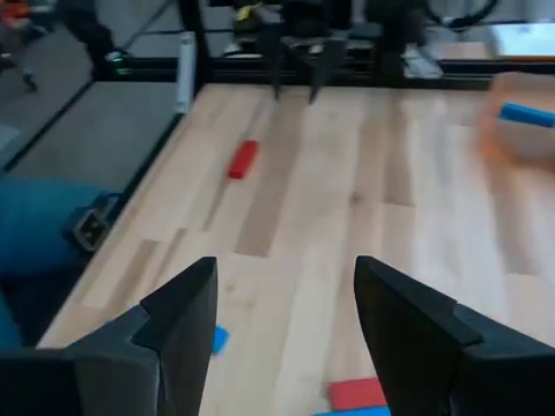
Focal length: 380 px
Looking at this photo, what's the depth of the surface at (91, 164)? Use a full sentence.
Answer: From the viewpoint of this photo, the surface at (91, 164) is 200 centimeters away.
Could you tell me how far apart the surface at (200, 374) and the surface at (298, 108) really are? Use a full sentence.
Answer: The surface at (200, 374) and the surface at (298, 108) are 64 centimeters apart.
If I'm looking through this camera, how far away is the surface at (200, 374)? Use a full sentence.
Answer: The surface at (200, 374) lies at roughly 9 centimeters from the camera.
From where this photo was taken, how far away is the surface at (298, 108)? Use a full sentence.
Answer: The surface at (298, 108) lies at roughly 69 centimeters from the camera.
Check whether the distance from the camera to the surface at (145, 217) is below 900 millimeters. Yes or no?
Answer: Yes.
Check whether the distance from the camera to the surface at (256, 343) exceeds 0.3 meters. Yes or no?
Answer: Yes.
